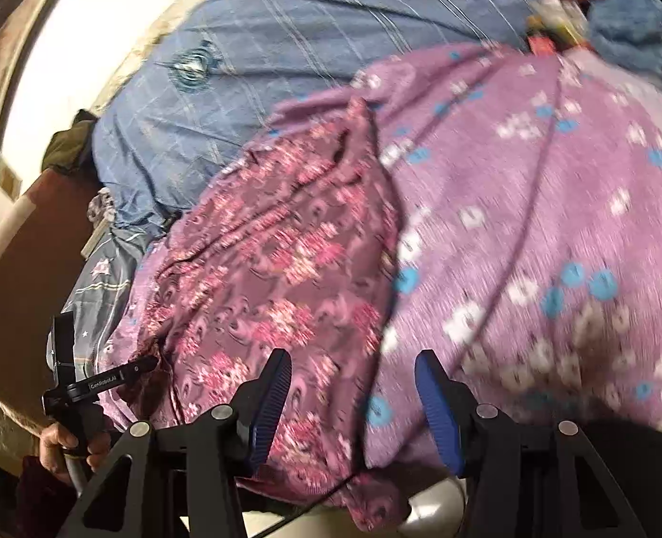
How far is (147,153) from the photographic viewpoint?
602 millimetres

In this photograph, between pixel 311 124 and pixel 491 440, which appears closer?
pixel 491 440

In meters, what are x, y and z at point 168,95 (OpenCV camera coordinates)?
(-0.388, -0.408, 0.519)

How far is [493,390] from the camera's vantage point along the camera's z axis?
5.44 inches

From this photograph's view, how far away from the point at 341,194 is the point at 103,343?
55.7cm

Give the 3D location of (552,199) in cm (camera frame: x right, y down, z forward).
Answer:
(15.2, -5.0, 15.6)

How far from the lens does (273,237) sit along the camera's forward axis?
0.31 m

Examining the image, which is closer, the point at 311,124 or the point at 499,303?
the point at 499,303

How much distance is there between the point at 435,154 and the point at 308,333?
192 millimetres

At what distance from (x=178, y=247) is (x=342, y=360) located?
43.3cm

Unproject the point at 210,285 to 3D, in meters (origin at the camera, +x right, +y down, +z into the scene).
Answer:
(-0.141, 0.019, 0.323)

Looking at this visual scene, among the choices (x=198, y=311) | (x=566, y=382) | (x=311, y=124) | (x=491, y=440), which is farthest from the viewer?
(x=311, y=124)

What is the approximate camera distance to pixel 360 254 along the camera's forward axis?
0.21m

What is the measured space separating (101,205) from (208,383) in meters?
0.92

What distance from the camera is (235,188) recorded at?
49.0 centimetres

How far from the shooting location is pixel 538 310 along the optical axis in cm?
13.6

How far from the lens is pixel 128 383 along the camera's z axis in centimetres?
26.1

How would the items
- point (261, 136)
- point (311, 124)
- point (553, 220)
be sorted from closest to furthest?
point (553, 220), point (311, 124), point (261, 136)

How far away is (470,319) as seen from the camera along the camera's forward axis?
0.15 meters

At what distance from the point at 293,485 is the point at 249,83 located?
634mm

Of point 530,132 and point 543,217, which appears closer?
point 543,217

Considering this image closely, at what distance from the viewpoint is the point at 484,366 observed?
144mm

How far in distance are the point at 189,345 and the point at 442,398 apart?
0.28m
